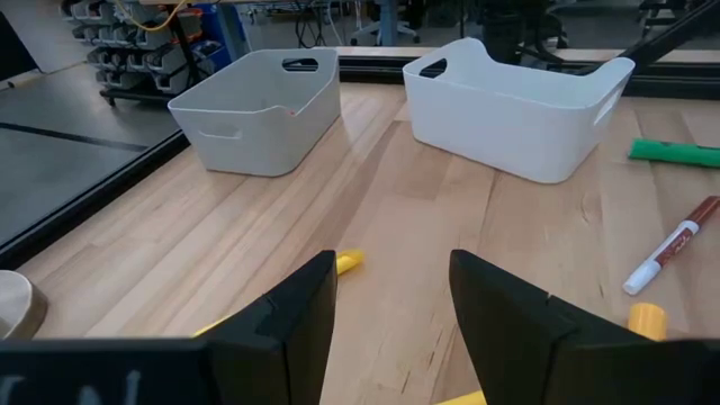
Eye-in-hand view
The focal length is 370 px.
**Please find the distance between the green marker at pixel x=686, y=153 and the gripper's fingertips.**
Estimated at 0.377 m.

